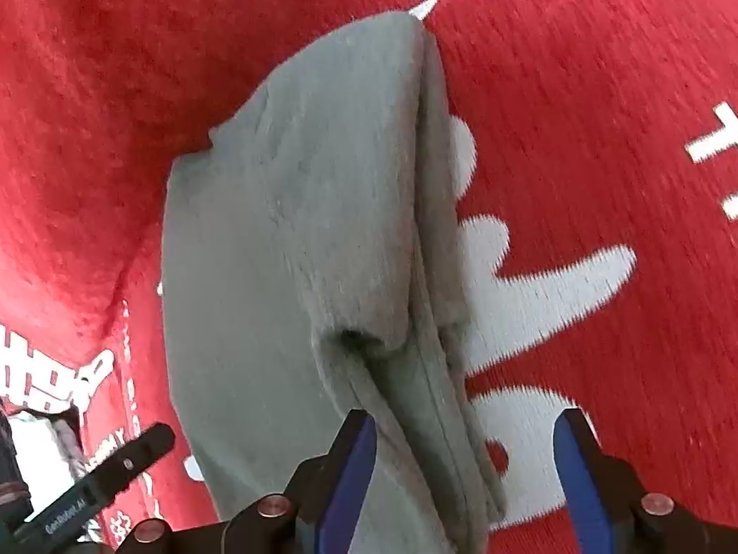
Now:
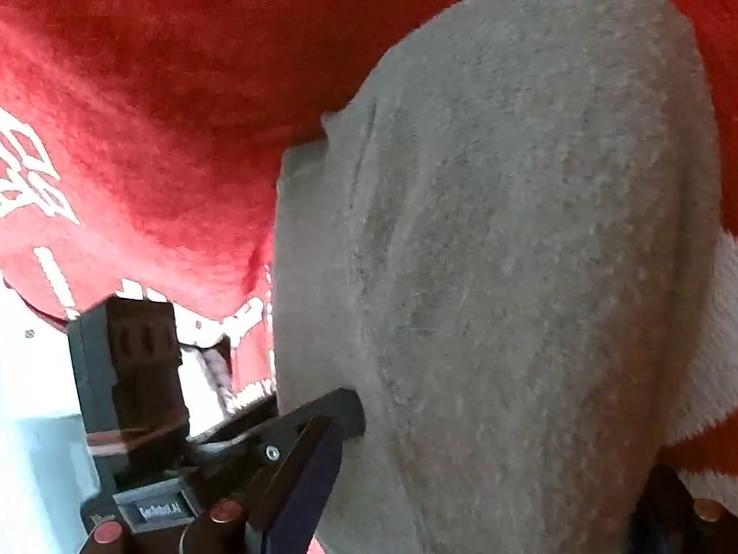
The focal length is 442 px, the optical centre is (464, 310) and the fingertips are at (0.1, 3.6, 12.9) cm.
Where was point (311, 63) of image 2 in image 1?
[216, 83]
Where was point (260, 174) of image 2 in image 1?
[150, 182]
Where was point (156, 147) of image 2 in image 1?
[90, 133]
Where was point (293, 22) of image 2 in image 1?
[217, 49]
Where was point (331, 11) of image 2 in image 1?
[241, 46]
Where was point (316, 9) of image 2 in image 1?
[233, 42]
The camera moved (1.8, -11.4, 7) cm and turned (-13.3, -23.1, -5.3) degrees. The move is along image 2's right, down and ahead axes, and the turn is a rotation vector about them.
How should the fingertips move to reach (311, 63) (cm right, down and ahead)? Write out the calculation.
In image 1: (216, 83)
Lens distortion: too large to triangulate
Depth by eye ≈ 18.1 cm
Right of the camera ≈ -7.5 cm
Down from the camera ≈ -12.0 cm
From the fingertips = (right, down, depth) - fingertips = (-7.5, -12.0, 18.1) - (0.1, 3.6, 12.9) = (-7.6, -15.6, 5.2) cm
Is that point where the fingertips would close? no
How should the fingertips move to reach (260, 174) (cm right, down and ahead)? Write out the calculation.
In image 1: (150, 182)
Lens distortion: too large to triangulate
Depth by eye ≈ 27.4 cm
Right of the camera ≈ -14.2 cm
Down from the camera ≈ -9.5 cm
From the fingertips = (right, down, depth) - fingertips = (-14.2, -9.5, 27.4) - (0.1, 3.6, 12.9) = (-14.3, -13.1, 14.5) cm
Is that point where the fingertips would close? no
